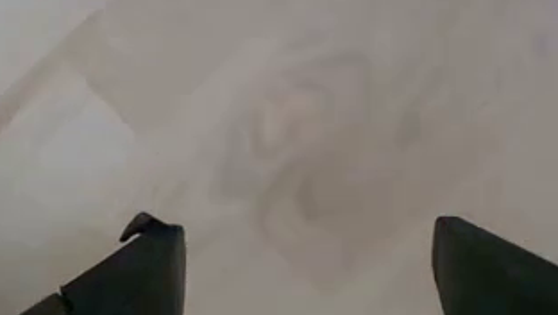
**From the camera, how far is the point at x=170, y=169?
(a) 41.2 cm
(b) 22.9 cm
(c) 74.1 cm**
(b) 22.9 cm

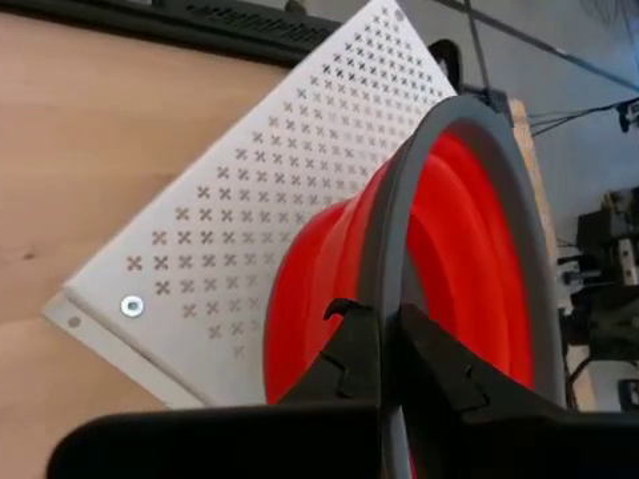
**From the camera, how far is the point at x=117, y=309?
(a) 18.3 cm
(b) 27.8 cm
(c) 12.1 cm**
(a) 18.3 cm

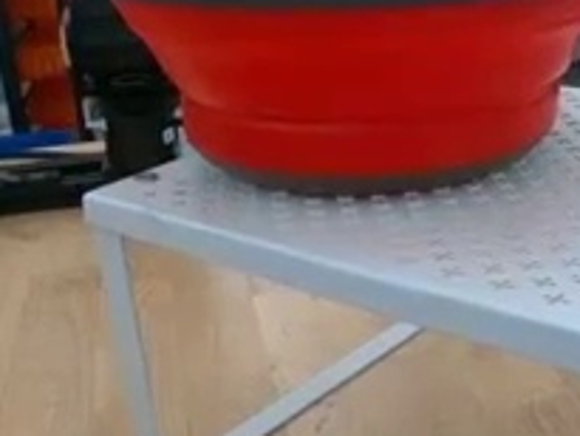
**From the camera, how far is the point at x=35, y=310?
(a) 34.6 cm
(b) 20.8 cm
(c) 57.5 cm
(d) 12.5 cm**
(c) 57.5 cm

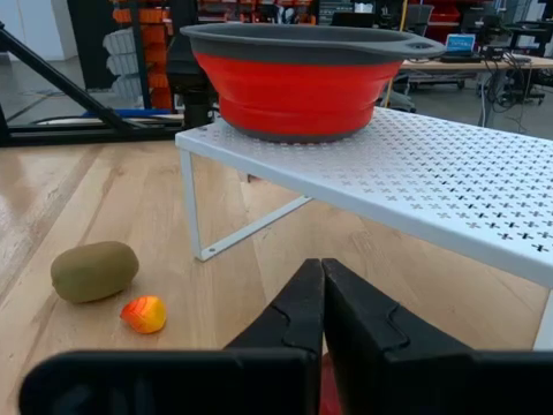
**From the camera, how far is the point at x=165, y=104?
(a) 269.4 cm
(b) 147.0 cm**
(a) 269.4 cm

